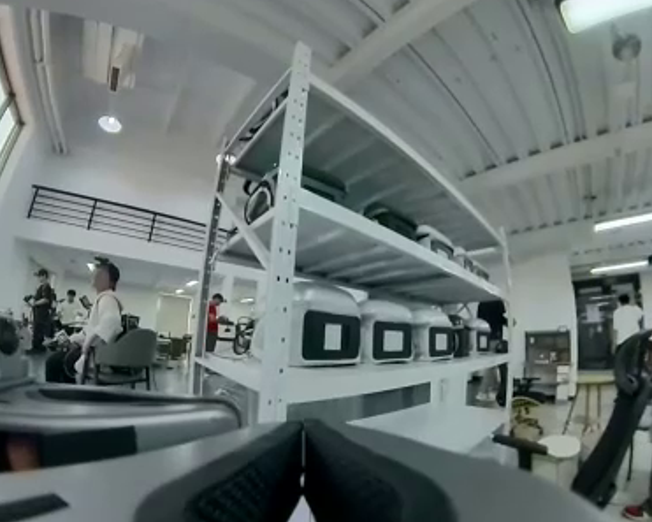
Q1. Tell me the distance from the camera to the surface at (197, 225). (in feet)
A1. 18.5 feet

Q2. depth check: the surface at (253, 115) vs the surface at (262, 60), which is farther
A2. the surface at (262, 60)

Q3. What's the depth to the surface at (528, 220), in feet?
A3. 11.7 feet

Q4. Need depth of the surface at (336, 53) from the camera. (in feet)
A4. 5.2 feet

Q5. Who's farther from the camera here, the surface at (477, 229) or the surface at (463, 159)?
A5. the surface at (463, 159)

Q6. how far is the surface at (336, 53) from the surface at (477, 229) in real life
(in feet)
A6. 4.9 feet

